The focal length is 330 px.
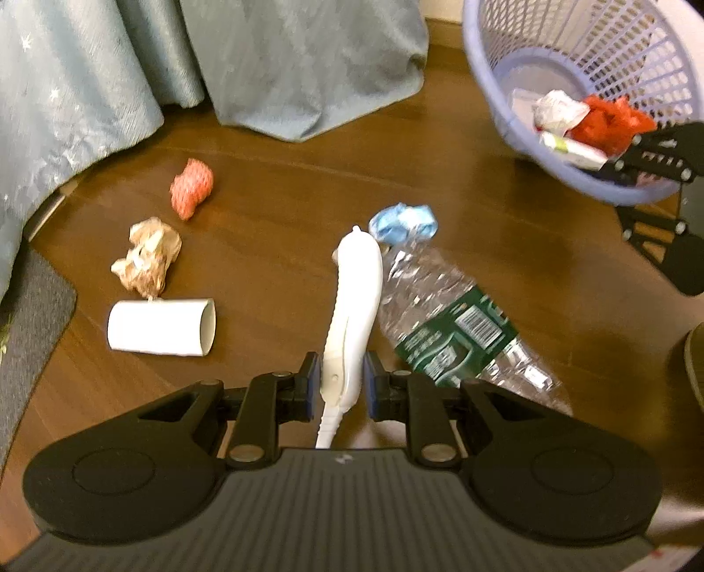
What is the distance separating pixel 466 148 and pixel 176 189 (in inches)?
13.81

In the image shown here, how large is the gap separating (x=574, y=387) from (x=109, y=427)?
287 millimetres

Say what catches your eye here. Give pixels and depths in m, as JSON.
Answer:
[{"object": "lilac basket", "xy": [493, 97], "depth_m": 0.183}, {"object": "crushed bottle", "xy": [445, 321], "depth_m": 0.225}, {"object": "white toothbrush", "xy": [354, 308], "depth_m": 0.140}]

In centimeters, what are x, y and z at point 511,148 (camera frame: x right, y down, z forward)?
(21.3, -17.9, 37.1)

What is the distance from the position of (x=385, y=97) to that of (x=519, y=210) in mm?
276

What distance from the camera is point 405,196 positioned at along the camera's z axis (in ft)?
1.09

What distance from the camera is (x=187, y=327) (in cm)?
24.6

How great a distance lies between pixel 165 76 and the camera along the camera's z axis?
1.341 ft

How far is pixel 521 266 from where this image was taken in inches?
10.82

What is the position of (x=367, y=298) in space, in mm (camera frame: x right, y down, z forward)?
(8, 6, 141)

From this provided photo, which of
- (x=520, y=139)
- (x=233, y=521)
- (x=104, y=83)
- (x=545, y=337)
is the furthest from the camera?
(x=104, y=83)

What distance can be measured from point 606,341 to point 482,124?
333 mm

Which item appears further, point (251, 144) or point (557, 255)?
point (251, 144)

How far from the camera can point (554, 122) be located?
0.790 ft

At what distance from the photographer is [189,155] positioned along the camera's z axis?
42.7 cm

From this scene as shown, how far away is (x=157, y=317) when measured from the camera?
9.93 inches

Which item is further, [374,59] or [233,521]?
[374,59]

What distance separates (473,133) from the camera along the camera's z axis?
1.283ft
